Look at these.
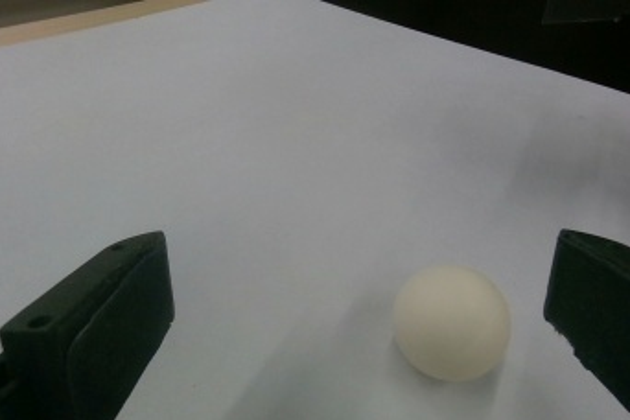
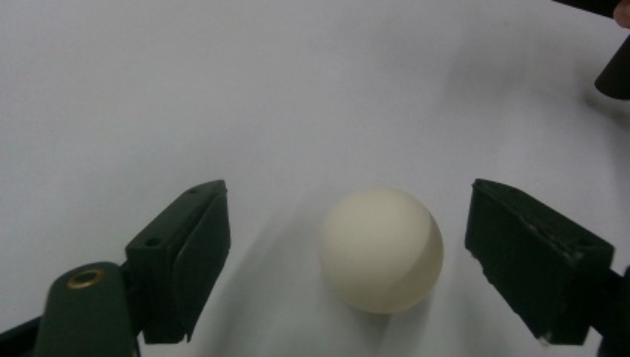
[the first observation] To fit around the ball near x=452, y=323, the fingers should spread 4.0 centimeters.
